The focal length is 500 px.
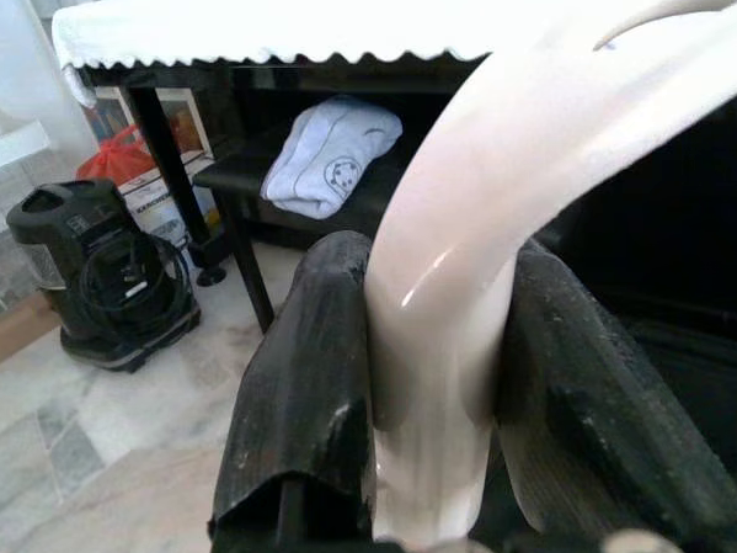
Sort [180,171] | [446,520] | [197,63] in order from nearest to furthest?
[446,520], [197,63], [180,171]

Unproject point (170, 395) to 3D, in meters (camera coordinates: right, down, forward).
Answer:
(-0.435, 0.261, 1.098)

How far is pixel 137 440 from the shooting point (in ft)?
3.34

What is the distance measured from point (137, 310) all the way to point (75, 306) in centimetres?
12.6

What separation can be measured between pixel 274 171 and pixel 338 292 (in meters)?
0.76

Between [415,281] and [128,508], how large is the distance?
1.04m

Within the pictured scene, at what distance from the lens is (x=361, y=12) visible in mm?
659

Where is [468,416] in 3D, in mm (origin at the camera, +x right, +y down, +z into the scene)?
(15, 22, 77)

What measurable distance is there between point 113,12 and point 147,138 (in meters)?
0.31

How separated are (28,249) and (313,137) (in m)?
0.69

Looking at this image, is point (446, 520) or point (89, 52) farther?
point (89, 52)

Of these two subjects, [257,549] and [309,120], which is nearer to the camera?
[257,549]

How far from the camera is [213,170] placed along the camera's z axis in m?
0.92

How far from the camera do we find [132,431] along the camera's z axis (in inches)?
40.77

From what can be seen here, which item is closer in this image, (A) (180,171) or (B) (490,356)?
(B) (490,356)

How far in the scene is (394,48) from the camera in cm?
66.1

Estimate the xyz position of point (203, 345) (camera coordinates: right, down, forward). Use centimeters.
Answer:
(-40.0, 16.6, 121.2)

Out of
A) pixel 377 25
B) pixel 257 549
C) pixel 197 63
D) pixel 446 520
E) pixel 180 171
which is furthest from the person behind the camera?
pixel 180 171

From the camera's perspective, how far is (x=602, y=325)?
62mm

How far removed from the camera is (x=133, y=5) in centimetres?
87.8

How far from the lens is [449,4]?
23.56 inches

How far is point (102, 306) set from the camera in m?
1.04

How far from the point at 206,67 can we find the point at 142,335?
2.010 feet
